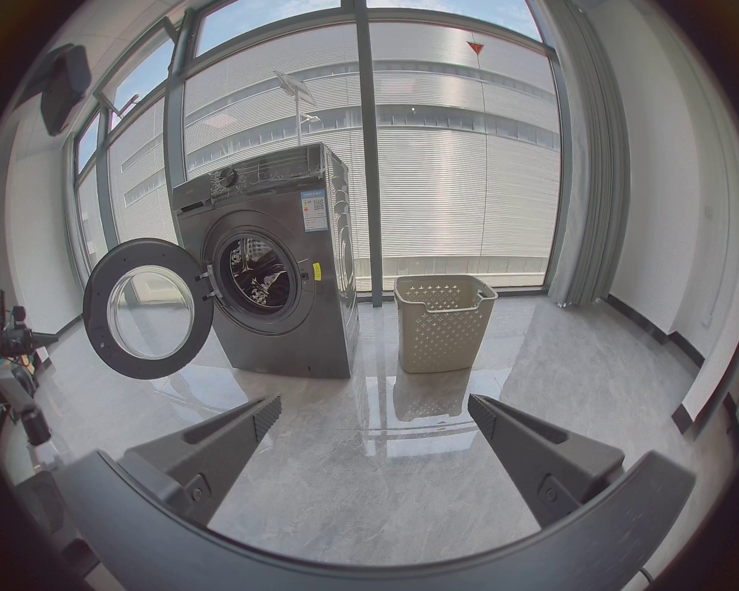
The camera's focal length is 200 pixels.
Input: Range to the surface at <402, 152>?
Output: 101.6 centimetres
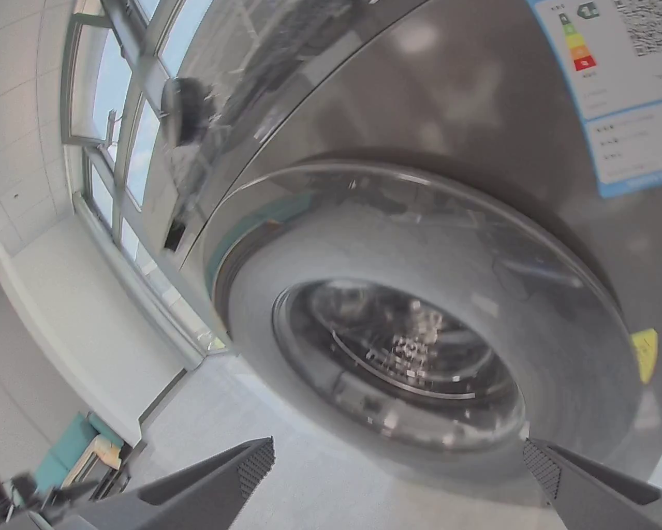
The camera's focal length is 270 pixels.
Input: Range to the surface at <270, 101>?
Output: 16.1 centimetres
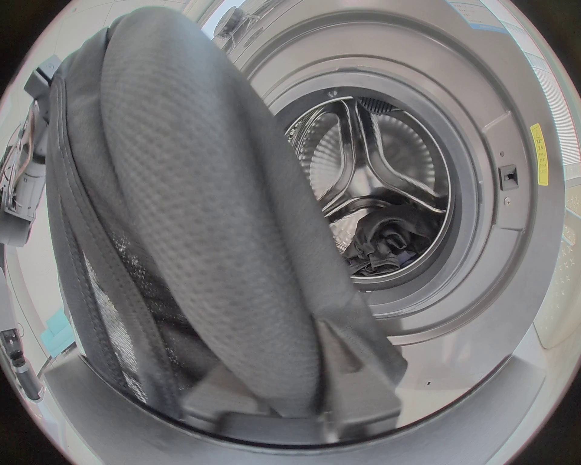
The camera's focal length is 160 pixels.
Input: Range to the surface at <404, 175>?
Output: 32.2 centimetres
